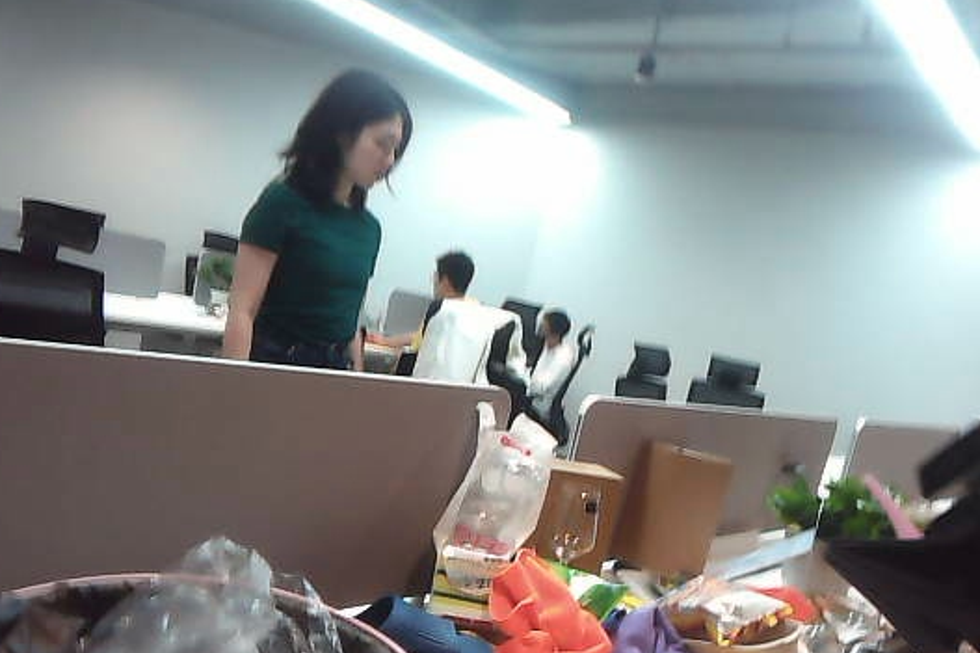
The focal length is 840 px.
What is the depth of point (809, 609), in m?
1.341
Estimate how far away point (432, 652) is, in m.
0.998
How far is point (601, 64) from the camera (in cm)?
539.3
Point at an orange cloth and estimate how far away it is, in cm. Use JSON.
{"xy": [555, 639], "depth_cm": 110.5}
